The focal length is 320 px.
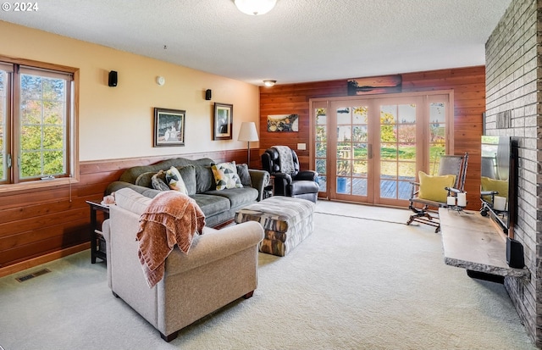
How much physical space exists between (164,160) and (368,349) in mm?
3662

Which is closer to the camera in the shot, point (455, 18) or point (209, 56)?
point (455, 18)

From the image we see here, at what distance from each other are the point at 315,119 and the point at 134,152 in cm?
361

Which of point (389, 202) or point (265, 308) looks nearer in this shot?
point (265, 308)

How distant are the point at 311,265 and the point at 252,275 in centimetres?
88

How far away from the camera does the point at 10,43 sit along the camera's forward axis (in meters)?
3.00

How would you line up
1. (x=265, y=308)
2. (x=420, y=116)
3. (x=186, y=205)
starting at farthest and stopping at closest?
(x=420, y=116)
(x=265, y=308)
(x=186, y=205)

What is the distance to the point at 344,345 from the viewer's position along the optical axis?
77.9 inches

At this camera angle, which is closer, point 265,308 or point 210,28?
point 265,308

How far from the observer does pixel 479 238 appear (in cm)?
265

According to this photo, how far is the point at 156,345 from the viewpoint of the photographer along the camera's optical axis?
196 centimetres

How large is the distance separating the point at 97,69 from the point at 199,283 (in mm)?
3014

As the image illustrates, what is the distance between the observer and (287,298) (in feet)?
8.38

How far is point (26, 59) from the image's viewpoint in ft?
10.2

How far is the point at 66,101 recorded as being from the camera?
353cm

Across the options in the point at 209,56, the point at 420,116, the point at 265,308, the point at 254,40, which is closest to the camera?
the point at 265,308

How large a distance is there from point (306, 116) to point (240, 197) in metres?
2.78

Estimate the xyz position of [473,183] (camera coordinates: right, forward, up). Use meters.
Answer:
(3.26, 5.08, -0.14)

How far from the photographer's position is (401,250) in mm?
3627

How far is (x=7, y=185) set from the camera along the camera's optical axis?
121 inches

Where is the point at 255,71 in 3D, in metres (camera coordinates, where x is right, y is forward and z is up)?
(-0.26, 5.33, 1.74)

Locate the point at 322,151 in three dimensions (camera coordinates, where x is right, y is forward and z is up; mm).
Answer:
(1046, 6449, 484)

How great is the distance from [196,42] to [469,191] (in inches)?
185
